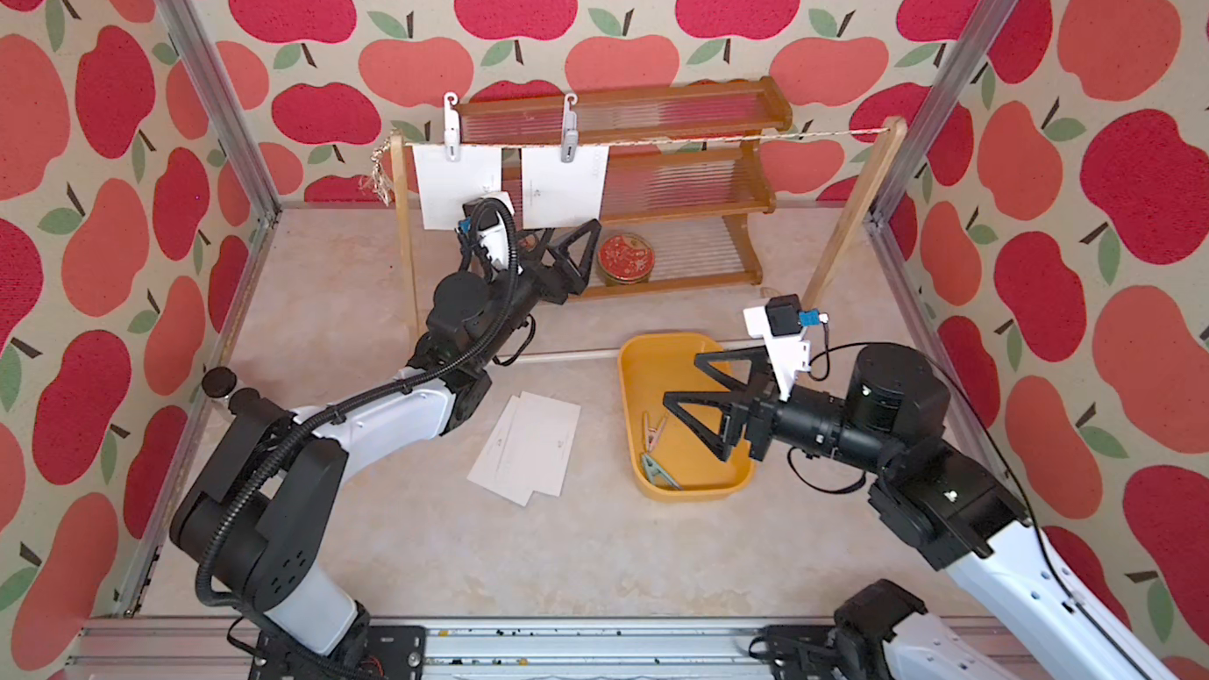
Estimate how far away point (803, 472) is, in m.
0.905
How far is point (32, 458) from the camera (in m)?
0.694
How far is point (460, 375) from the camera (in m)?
0.680
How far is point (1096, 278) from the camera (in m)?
0.782
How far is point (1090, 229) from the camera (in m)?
0.790
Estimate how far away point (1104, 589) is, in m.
0.772
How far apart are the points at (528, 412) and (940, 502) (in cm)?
56.3
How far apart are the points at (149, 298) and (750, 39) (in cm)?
98.4
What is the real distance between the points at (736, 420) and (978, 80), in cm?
79.0
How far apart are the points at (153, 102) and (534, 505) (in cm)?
78.3
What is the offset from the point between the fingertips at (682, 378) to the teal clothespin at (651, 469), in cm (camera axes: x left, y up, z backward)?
-0.6, -16.5, -22.0
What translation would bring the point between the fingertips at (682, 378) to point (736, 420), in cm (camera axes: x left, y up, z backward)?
-2.7, -2.1, 9.5
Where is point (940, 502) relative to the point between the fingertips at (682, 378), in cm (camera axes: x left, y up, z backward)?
-16.7, -6.8, 16.4
